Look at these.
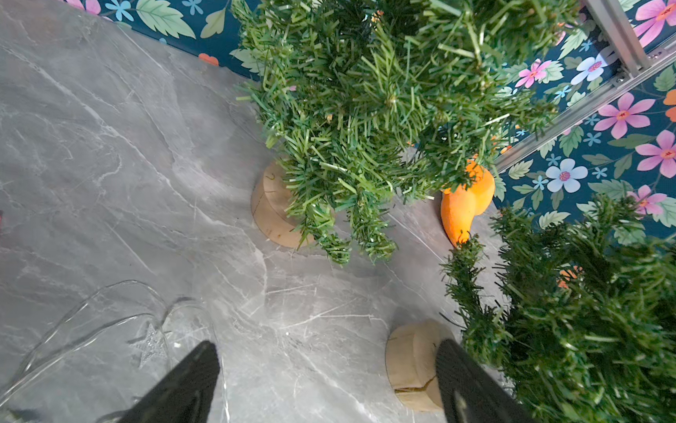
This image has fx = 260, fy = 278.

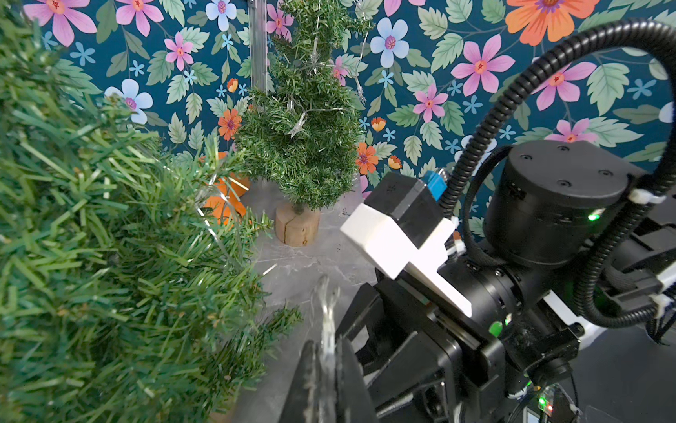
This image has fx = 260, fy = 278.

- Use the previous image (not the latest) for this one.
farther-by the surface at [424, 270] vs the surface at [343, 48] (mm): 287
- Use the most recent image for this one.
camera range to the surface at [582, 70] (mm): 442
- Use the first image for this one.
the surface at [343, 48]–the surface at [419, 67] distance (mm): 70
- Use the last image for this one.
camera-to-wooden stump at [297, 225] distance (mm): 527
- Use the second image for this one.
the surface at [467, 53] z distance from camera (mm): 508
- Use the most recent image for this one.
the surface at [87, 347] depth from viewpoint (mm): 126
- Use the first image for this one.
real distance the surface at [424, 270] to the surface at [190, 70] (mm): 495
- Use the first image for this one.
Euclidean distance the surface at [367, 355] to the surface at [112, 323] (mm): 267
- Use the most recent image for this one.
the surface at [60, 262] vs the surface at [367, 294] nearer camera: surface at [60, 262]
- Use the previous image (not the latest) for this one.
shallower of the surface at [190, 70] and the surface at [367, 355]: surface at [367, 355]
